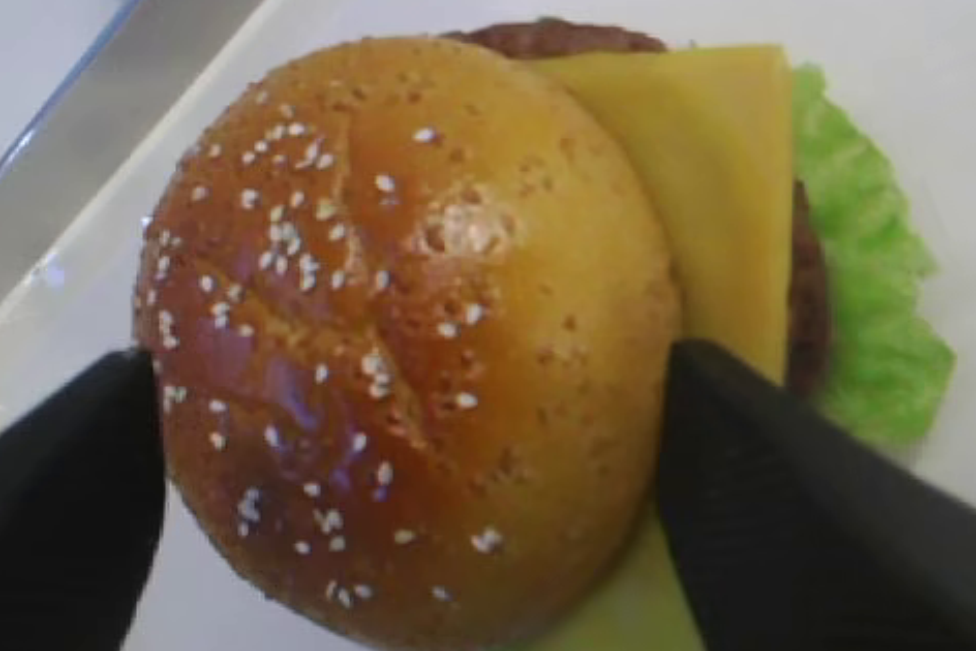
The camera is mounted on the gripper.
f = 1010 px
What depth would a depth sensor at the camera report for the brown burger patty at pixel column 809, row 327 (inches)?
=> 5.4 inches
